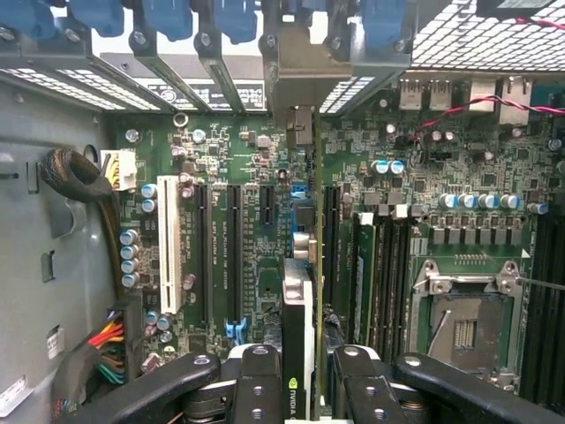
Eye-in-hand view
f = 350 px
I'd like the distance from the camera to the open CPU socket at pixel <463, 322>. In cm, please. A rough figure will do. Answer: 24
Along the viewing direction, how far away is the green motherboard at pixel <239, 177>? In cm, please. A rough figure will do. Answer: 22
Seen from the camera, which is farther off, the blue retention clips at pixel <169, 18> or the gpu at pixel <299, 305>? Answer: gpu
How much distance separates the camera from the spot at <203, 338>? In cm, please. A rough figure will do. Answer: 23
